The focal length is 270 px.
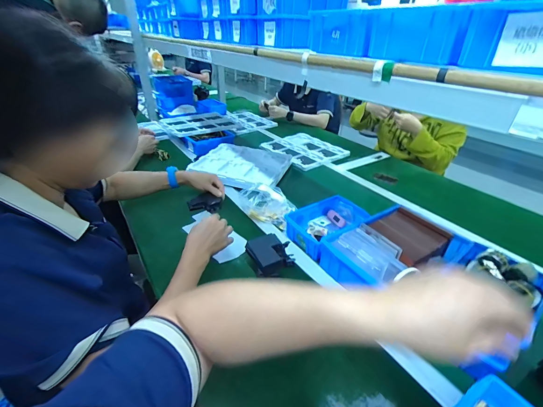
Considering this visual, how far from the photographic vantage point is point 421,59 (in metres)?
0.36

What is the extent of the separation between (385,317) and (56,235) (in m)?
0.45

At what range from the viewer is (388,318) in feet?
0.72

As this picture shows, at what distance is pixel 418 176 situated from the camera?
3.775 feet

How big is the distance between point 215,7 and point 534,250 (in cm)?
134.5

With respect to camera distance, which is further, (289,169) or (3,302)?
(289,169)

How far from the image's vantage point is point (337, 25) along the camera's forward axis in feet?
1.50

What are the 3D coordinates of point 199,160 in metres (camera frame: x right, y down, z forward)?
(-0.286, -0.169, 1.088)

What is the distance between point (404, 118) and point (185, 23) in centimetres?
94.5

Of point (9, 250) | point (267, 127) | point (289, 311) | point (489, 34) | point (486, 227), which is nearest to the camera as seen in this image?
point (289, 311)

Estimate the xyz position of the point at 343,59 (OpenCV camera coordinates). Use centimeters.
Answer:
(11.5, -22.8, 43.6)

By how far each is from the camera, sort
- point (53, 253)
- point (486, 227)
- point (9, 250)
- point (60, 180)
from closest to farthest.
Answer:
point (9, 250), point (53, 253), point (60, 180), point (486, 227)

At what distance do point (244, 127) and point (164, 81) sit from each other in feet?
2.77

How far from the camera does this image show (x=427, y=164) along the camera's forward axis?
51.51 inches

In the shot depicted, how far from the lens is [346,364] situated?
1.487ft

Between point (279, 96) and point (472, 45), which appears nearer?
point (472, 45)

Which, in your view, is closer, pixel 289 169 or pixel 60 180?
pixel 60 180

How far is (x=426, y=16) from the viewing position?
1.129ft

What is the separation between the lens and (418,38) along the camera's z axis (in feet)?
1.18

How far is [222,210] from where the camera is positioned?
847 mm

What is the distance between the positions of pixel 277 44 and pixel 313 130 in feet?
3.33

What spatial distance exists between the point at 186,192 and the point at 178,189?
2.6cm

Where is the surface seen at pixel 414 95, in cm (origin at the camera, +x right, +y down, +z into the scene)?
(18.8, -14.1, 36.1)
